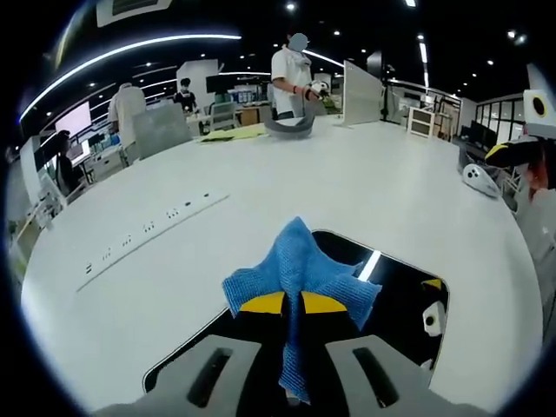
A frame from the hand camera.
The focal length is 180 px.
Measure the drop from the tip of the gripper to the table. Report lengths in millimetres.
Approximately 19 millimeters
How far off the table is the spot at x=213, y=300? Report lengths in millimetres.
Approximately 0 millimeters
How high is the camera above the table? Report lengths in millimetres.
Approximately 132 millimeters
